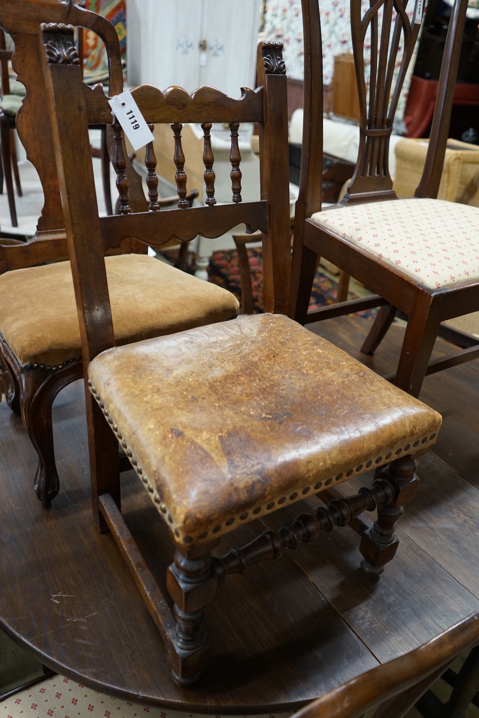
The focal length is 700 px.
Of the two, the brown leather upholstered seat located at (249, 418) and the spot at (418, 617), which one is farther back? The spot at (418, 617)
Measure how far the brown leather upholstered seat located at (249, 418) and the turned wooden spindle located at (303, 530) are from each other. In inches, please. 7.9 inches
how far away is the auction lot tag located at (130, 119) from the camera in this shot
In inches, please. 41.3 inches
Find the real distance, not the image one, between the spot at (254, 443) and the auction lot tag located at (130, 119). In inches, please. 20.5 inches
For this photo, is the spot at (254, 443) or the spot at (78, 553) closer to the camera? The spot at (254, 443)
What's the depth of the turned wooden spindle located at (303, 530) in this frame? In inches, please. 40.4 inches
